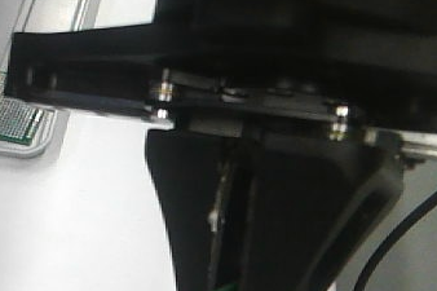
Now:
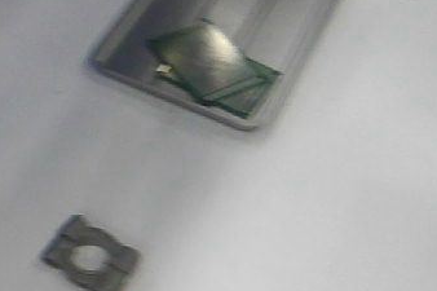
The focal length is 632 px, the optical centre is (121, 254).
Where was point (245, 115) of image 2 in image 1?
[27, 141]
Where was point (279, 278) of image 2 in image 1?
out of view
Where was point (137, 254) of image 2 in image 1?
out of view
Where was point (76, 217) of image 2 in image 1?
out of view
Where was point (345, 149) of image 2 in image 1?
[144, 150]
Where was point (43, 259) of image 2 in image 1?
out of view
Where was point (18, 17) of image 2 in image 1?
out of view
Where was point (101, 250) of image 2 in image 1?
out of view
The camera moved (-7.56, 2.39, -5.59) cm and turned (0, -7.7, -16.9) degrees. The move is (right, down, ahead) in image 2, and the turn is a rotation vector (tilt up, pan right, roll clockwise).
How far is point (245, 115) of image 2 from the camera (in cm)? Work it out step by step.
Same point in image 1: (27, 141)
Lens distortion: small
With the camera's turn undone = (27, 141) rotated by (0, 7.7, 16.9) degrees = (148, 132)
Disparity in x = 148 − 245 = -97 px
Pixels from centre = 148 − 121 = 27 px
Depth = (focal length × move right − pixels from centre × move ahead) / disparity = (632 × (-7.56) − 27 × (-5.59)) / (-97) = (-4777.92 − (-150.93)) / (-97) = -4626.99 / (-97) = 47.7 cm
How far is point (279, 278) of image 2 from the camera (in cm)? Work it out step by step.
Same point in image 1: out of view, so can't triangulate
Depth by eye ≈ 40.4 cm
